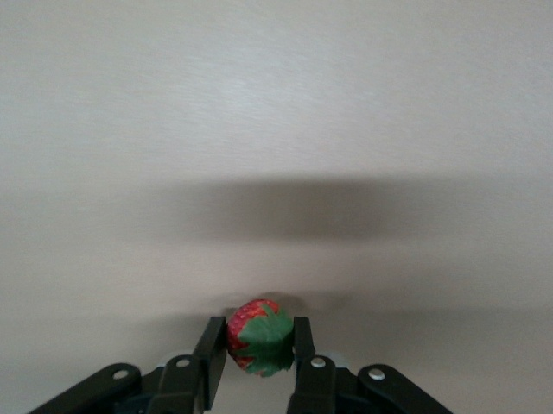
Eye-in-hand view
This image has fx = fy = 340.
Tell me how far it is between the surface at (38, 329) and the green leafy cap seen at (259, 335). [centimetres] Just the number. 12.4
Tell me how far it is between the surface at (384, 240) and the surface at (134, 261). [centimetres] Just the number. 12.2
Tell me how far it is between the surface at (483, 380) and the surface at (458, 266). [centimetres] Just the number. 6.3
Tell me how far it is between the surface at (504, 179) and the surface at (177, 58). [centimetres] Just the number. 15.6
Does the gap between the lens and the green leafy cap seen at (259, 335) exceed 6 cm? True or false? True
Could you check if the surface at (177, 58) is closer to the camera than 6 cm? True or false? False
The surface at (504, 179) closer than the surface at (38, 329)? True or false? True
camera to the surface at (483, 380) distance pls
[centimetres] Just the number. 16.7
